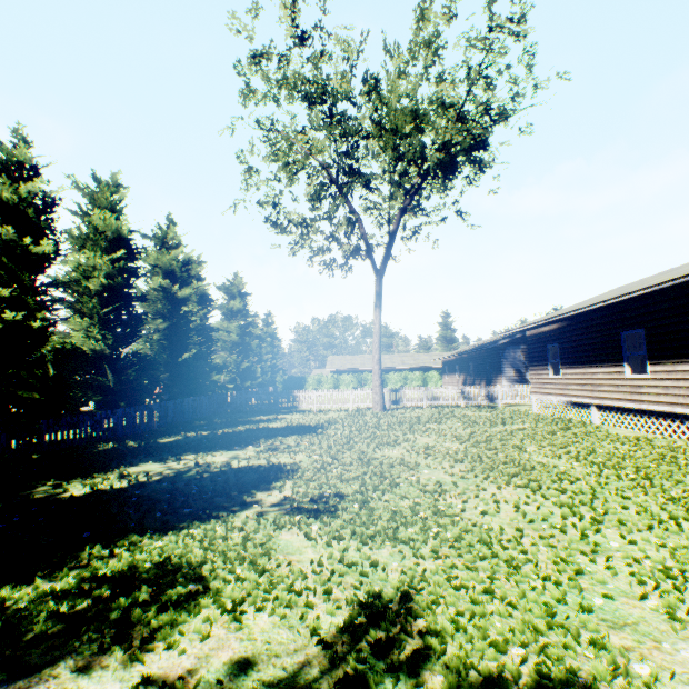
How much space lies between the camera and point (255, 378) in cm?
3776

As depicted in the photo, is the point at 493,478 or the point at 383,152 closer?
the point at 493,478

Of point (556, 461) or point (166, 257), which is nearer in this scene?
point (556, 461)

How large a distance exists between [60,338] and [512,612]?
62.3 ft

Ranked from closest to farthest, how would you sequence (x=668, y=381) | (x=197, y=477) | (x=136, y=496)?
(x=136, y=496), (x=197, y=477), (x=668, y=381)

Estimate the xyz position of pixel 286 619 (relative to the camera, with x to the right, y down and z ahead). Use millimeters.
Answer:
(-532, 2498, 3238)

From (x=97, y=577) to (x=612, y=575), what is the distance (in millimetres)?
5545

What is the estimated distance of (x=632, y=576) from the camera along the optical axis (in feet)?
12.4

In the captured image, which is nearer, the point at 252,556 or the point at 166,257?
the point at 252,556

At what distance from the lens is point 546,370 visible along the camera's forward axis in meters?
17.7

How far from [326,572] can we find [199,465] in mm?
6201

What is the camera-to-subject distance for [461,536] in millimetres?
4641

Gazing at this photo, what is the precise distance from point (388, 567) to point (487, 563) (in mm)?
1137

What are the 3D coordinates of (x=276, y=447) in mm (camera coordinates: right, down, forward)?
(-2174, 3264, 11267)

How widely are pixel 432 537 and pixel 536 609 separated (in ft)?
5.39

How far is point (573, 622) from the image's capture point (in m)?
3.10

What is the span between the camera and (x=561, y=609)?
328 cm

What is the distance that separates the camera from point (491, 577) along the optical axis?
371cm

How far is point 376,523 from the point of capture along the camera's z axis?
5125mm

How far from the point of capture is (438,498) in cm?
611

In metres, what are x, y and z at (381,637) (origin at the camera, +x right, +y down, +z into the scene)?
(0.30, 2.38, 2.90)

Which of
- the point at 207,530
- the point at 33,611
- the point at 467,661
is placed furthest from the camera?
the point at 207,530

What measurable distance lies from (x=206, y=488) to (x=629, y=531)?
6992 mm
